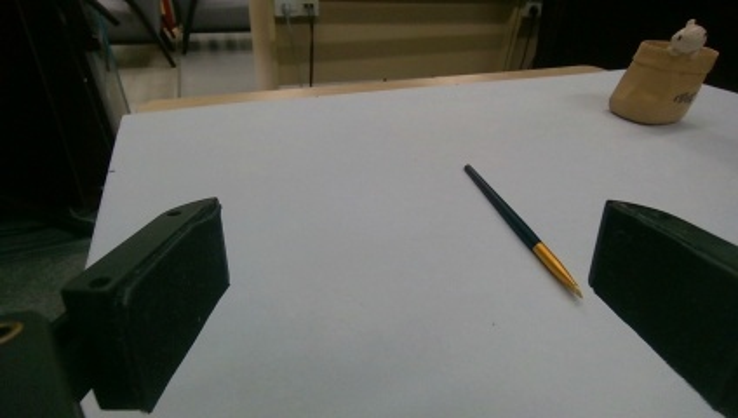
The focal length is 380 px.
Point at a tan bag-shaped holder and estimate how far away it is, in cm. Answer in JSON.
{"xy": [660, 84], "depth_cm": 40.5}
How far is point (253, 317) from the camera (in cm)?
18.4
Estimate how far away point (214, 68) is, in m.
3.00
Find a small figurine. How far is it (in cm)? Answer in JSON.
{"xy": [690, 39], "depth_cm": 37.3}
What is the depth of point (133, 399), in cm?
6.1
